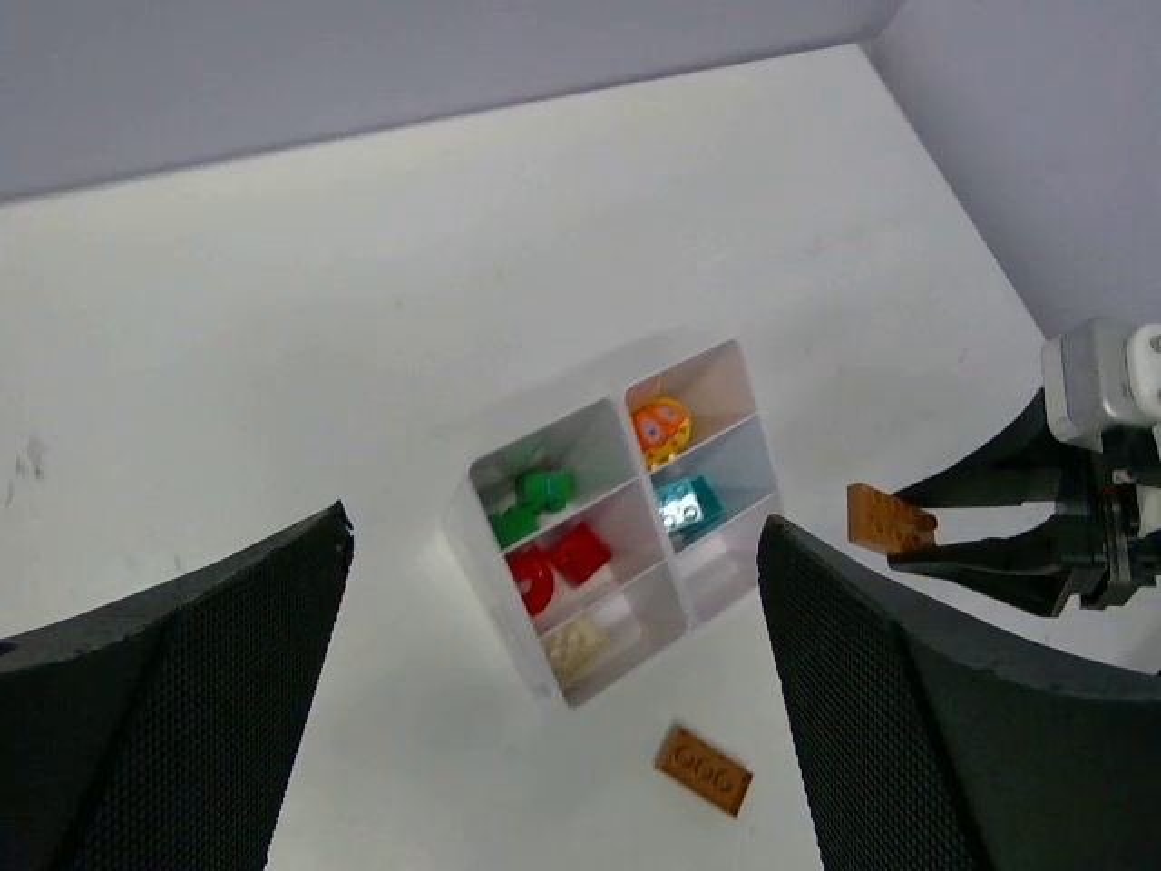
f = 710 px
Looking at the picture, what's the actual width of the red lego at 577,554 in cm? Digits only.
Answer:
3.4
distance from camera to the green lego at 546,490 in cm? Digits only.
Answer:
47.1
how far away is the red lego at 577,554 from the camera in this shot
Give it in cm. Digits only.
Answer:
48.1
Distance, the red lego at 577,554 to the green lego at 546,490 in cm? Digits only.
Answer:
4.9
